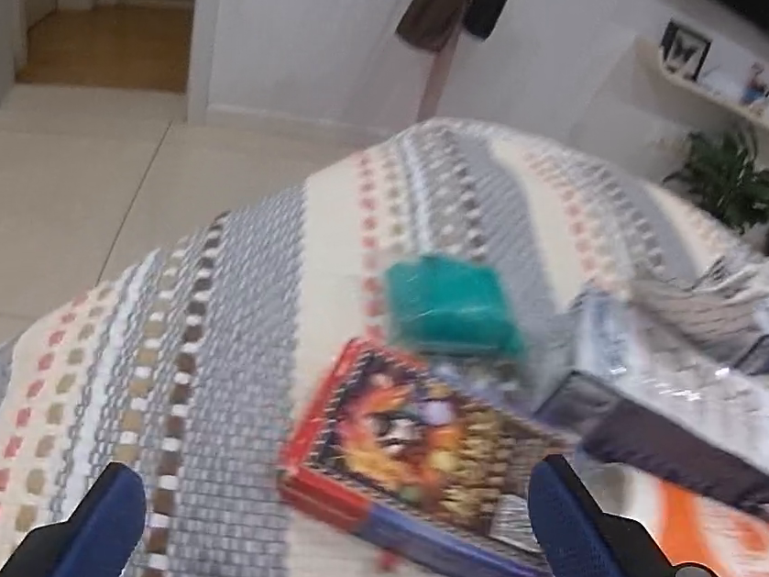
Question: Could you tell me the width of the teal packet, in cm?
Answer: around 5 centimetres

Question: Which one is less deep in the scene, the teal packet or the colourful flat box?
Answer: the colourful flat box

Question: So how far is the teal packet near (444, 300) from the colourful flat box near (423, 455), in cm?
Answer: around 6 centimetres

